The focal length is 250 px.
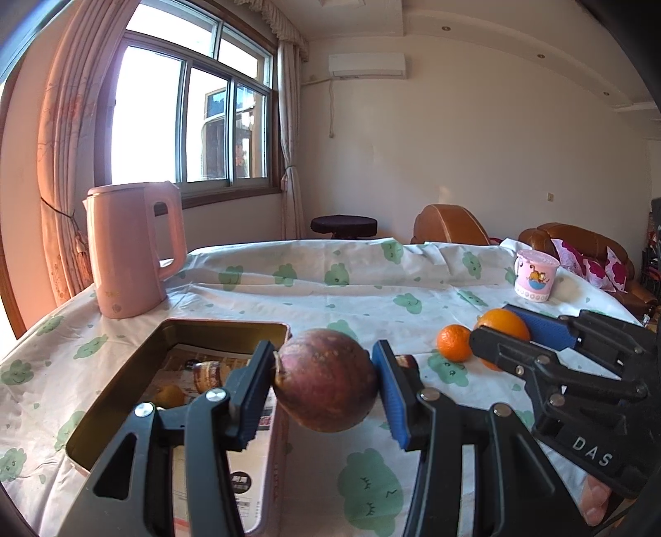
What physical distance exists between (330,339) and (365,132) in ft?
8.627

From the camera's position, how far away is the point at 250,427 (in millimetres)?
73

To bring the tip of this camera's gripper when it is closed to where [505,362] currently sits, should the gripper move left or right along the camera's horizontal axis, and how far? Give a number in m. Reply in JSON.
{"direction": "right", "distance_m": 0.089}

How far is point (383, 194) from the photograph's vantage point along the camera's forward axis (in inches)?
93.65

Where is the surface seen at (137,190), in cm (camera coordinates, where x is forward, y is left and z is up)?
(29.3, 28.7, 14.3)

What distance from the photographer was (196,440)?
5.3 cm

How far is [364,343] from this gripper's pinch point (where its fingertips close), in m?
0.168

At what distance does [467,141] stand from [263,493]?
2784 mm

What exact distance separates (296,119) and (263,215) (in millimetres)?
1020

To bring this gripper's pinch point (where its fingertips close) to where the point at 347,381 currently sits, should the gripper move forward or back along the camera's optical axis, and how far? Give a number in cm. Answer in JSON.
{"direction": "back", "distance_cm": 4.1}

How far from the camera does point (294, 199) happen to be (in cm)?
231.0

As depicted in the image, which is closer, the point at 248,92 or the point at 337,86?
the point at 248,92

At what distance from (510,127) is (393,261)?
2.667 m

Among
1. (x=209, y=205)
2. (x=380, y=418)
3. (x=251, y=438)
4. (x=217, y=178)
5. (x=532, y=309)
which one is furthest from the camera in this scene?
(x=217, y=178)

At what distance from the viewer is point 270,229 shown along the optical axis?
7.278 feet

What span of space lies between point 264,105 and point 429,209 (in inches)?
68.51

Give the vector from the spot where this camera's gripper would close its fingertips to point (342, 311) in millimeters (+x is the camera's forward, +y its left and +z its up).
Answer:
(229, -27, -6)

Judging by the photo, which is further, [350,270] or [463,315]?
[350,270]

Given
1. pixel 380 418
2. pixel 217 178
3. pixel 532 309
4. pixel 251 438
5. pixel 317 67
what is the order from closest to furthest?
1. pixel 251 438
2. pixel 380 418
3. pixel 532 309
4. pixel 217 178
5. pixel 317 67

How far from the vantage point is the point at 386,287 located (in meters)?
0.424

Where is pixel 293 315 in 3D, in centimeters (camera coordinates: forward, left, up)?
(34.1, 4.1, -4.4)

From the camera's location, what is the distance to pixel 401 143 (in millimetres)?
2138

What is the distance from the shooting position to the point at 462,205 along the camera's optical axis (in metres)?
2.181

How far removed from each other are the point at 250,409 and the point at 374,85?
2846 mm

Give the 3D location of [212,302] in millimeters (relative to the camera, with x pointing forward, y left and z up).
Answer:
(372, 176, -32)

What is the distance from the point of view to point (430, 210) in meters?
1.586

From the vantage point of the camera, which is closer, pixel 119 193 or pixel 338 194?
pixel 119 193
